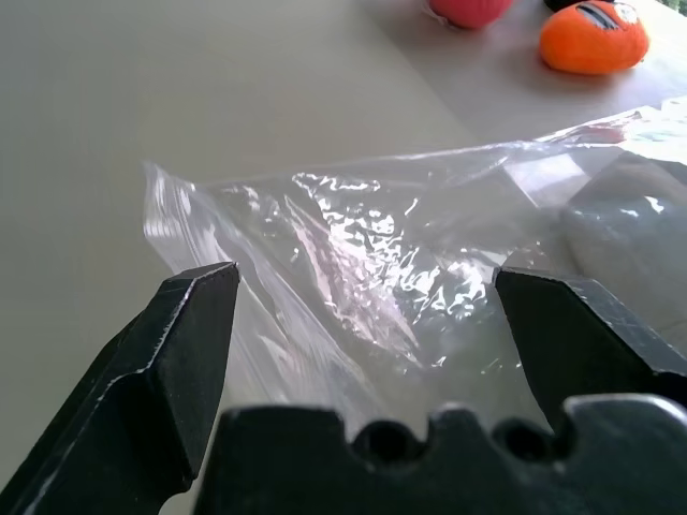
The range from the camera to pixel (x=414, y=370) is one hundred forty-one millimetres.
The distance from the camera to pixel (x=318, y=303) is one hundred fifty-four millimetres.
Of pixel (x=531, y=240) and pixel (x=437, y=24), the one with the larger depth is pixel (x=437, y=24).
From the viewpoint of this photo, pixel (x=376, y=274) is one hundred sixty-six millimetres away.
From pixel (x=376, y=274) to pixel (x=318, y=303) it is twenty-seven millimetres.
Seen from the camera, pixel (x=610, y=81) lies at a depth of three hundred twenty-seven millimetres.
